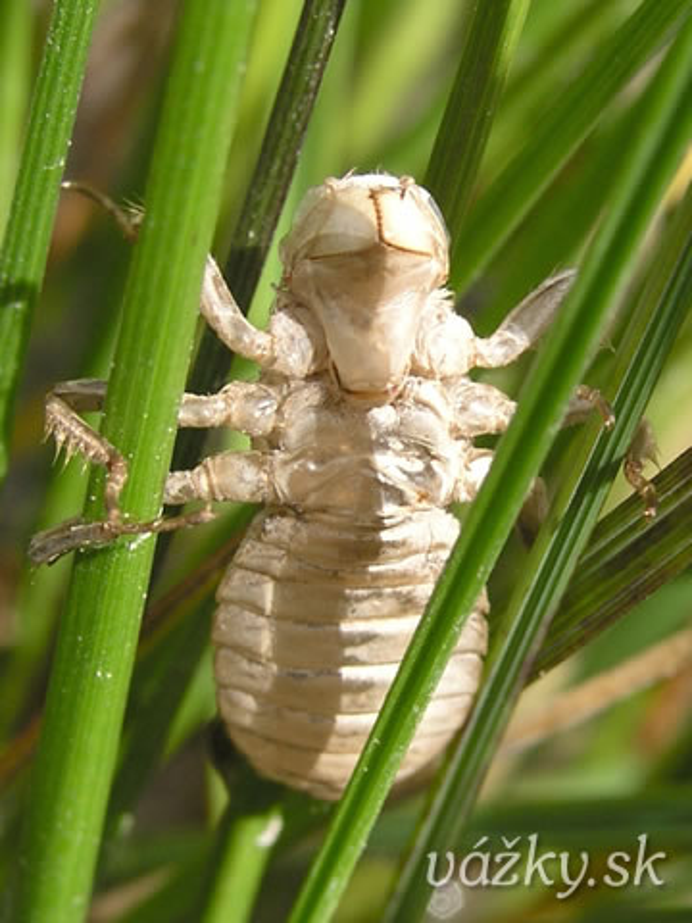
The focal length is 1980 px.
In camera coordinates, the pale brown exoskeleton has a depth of 6.7 centimetres.
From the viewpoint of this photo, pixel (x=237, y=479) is 6.8 centimetres away.
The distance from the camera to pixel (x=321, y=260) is 6.7 centimetres.
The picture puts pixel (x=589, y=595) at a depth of 6.5 centimetres.
